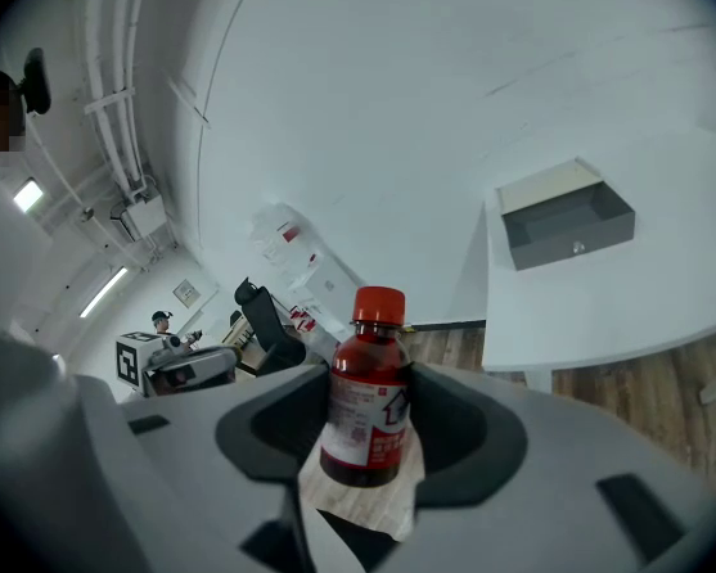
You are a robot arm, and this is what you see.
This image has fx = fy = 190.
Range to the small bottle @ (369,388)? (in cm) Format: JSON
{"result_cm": 9.4}
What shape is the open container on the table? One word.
Rectangular
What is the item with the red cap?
A small brown bottle
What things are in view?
A bottle held in a gripper, an open grey box on a white table, a black office chair, a person in a cap, ceiling lights and pipes.
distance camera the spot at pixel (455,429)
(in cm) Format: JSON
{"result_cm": 6.8}
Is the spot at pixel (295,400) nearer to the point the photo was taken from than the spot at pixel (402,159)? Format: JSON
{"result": true}
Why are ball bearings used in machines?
They reduce friction between moving parts so that they turn smoothly.
